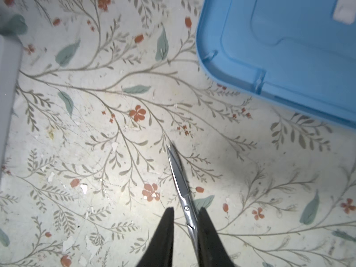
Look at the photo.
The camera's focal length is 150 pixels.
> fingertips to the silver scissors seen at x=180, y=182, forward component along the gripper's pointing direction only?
Something like 5.1 centimeters.
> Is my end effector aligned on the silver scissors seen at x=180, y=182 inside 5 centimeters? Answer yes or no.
yes
